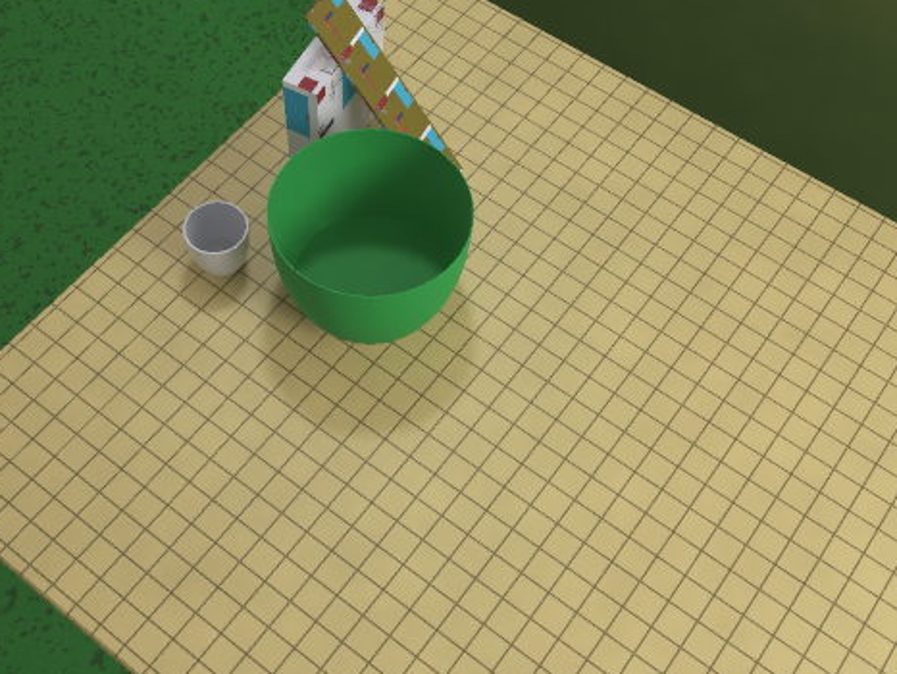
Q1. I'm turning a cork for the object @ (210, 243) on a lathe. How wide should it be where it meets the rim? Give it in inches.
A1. 2.1 in.

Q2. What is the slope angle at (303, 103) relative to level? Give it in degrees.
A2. 90°.

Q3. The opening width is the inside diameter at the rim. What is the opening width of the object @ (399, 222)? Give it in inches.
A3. 6.8 in.

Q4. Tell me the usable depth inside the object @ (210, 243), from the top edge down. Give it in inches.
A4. 1.8 in.

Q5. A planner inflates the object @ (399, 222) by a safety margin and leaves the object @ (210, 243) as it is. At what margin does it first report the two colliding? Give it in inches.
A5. 1.0 in.

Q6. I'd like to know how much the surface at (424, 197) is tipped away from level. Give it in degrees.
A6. 79°.

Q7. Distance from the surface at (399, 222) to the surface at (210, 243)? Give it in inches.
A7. 7.0 in.

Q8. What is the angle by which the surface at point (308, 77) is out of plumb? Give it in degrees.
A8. 89°.

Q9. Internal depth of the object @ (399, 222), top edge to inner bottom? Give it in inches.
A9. 4.1 in.

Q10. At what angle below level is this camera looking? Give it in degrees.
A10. 60°.

